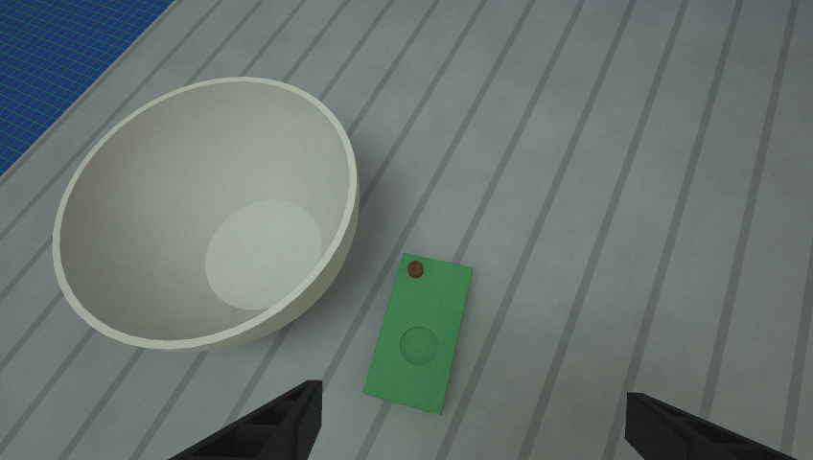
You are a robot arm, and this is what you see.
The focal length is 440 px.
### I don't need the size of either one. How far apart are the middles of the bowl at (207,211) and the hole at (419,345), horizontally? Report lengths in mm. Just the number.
139

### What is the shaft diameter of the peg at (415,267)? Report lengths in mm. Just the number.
11

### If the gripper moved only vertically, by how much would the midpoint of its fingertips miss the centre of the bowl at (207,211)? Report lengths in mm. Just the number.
187

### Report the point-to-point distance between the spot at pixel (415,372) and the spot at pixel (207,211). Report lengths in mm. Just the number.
201

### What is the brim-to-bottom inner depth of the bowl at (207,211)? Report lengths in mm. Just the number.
89

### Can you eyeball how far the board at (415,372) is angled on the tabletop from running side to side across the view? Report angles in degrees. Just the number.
75

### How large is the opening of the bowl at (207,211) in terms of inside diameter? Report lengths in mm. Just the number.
169

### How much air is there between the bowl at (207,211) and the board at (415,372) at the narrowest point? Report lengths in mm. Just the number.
40

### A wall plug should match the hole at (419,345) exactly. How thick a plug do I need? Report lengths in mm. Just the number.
25

